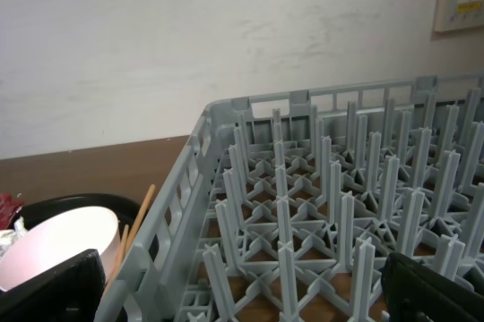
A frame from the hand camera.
What's the forward offset of the white bowl @ [81, 231] from the fingertips along the tool axis? -> 212mm in the pointing direction.
For alignment with the white bowl @ [81, 231], what lateral step should the arm take? -> 194mm to the left, approximately.
